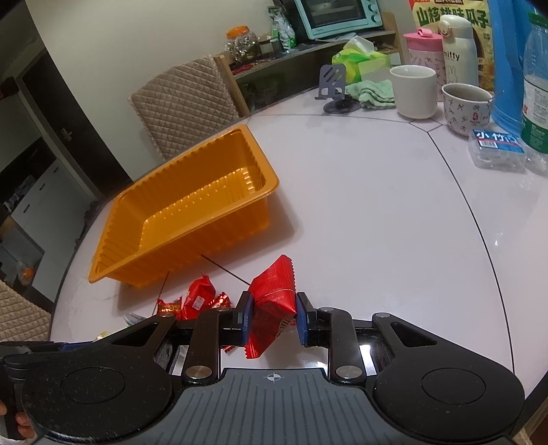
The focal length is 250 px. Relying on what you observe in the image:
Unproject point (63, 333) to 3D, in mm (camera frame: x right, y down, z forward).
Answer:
(-388, 179, 327)

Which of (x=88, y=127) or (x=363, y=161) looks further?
(x=88, y=127)

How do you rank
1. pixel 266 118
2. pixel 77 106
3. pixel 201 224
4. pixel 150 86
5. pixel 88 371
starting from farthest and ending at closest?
pixel 77 106 > pixel 150 86 > pixel 266 118 > pixel 201 224 > pixel 88 371

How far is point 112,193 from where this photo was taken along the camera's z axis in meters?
2.809

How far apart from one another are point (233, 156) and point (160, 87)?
0.881m

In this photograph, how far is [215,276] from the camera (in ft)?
0.969

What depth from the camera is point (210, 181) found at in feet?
1.413

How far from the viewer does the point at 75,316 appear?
13.54 inches

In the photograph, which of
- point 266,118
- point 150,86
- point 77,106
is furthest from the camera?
point 77,106

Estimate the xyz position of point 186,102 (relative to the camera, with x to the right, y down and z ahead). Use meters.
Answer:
(-0.404, -0.620, 1.016)

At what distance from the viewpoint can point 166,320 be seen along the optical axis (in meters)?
0.085

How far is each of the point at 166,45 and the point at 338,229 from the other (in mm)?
1344

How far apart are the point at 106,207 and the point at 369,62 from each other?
762mm

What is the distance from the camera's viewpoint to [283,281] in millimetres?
136

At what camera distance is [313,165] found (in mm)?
371

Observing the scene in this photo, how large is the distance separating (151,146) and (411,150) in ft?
4.603

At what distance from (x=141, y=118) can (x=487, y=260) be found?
128.6cm

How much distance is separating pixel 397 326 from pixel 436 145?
0.348 meters

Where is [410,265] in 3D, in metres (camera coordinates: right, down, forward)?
(0.130, 0.028, 0.218)

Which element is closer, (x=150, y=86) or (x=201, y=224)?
(x=201, y=224)

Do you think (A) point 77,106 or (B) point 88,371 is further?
(A) point 77,106

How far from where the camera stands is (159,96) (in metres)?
0.961

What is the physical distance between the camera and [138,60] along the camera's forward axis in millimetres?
954
